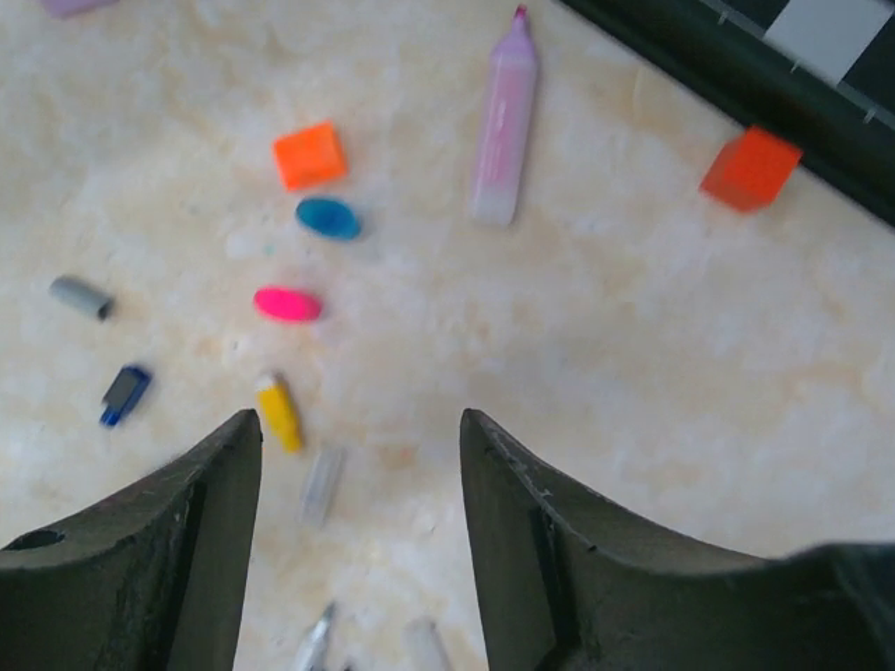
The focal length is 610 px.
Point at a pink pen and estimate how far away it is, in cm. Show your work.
Location: (515, 59)
Edge pixels: (486, 112), (530, 118)
Span in pixels = sqrt((530 - 486)^2 + (118 - 112)^2) = 44 px
Real span ≈ 2.1 cm
Distance = focal length * real span / span in pixels = 610 * 2.1 / 44 = 29.1 cm
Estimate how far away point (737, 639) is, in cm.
4.4
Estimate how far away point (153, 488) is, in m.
0.095
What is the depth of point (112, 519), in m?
0.081
